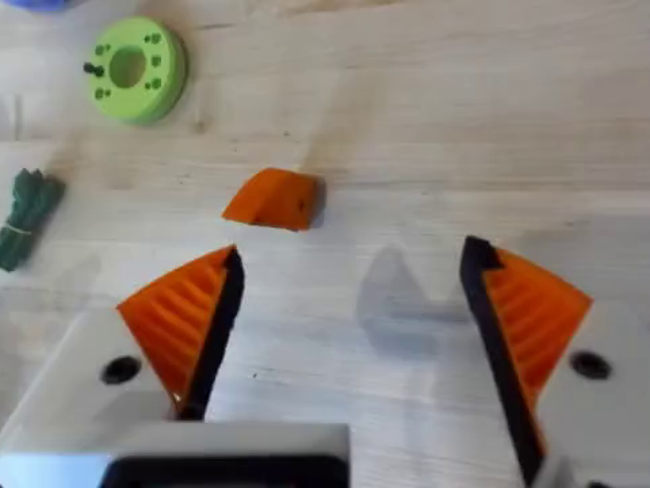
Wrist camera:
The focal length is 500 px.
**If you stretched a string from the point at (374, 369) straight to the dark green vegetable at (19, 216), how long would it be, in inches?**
around 13.2 inches

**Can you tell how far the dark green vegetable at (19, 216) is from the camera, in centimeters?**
around 44.3 centimeters

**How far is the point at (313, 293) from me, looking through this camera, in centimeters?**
around 37.0 centimeters

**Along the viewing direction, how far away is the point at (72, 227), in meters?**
around 0.449 meters

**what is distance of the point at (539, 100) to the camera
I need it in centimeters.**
around 32.7 centimeters

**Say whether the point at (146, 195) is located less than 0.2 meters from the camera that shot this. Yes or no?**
no

